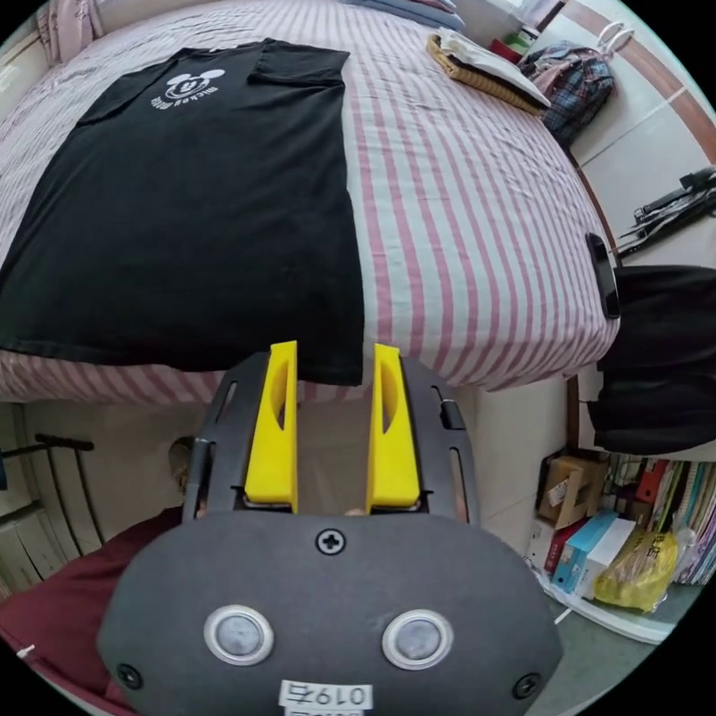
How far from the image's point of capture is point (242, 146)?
0.268 m

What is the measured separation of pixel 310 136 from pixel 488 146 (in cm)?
39.5

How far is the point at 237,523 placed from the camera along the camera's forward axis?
46 millimetres

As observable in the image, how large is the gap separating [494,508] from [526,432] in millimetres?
484

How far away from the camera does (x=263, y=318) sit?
0.823ft

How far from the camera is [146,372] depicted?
0.805 ft

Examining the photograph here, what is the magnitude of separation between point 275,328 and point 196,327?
0.295ft

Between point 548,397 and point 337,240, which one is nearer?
point 337,240

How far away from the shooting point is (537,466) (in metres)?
1.285

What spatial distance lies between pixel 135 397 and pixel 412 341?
399 mm

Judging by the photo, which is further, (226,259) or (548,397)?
(548,397)

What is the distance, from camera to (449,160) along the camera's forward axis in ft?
1.177

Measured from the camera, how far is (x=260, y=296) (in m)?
0.251

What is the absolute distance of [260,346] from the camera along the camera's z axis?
25.4 centimetres

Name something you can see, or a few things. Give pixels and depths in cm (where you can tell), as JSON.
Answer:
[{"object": "plaid bag", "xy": [571, 89]}, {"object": "t-shirt", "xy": [188, 218], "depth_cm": 23.7}, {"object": "black bag", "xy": [677, 357]}]

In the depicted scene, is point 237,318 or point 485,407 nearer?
point 237,318

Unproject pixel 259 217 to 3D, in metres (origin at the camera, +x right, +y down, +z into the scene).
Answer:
(-0.119, -0.173, 0.260)

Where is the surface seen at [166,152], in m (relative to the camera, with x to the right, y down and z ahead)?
(-0.297, -0.327, 0.234)
